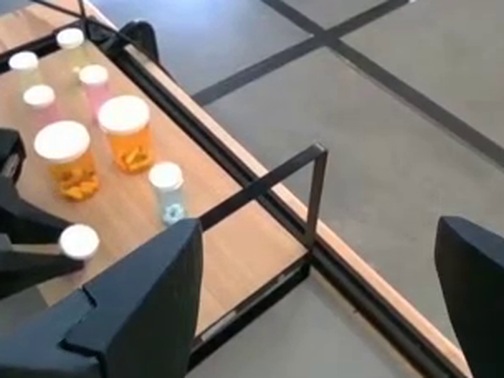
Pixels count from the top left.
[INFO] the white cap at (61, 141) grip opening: 46 mm
